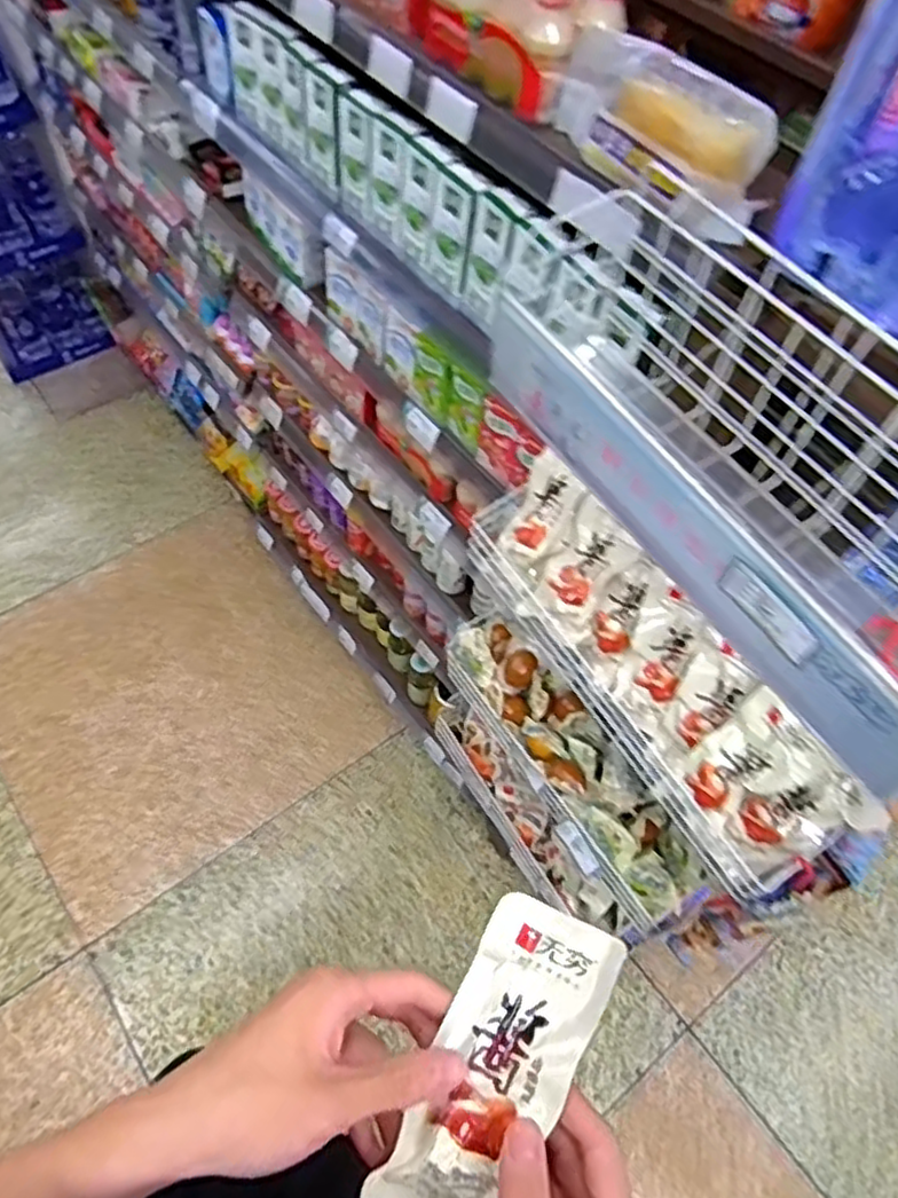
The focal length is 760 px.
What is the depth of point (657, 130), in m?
0.58
